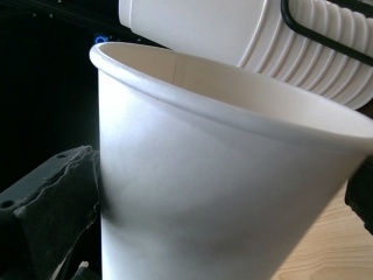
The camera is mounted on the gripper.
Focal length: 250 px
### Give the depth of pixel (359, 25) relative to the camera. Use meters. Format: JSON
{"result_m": 0.20}

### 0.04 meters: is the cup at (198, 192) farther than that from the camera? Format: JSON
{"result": true}

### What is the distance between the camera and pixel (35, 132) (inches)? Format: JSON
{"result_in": 59}

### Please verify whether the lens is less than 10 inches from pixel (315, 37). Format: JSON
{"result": true}

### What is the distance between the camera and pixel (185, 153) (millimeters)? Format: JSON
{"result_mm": 51}

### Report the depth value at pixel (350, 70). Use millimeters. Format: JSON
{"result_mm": 205}

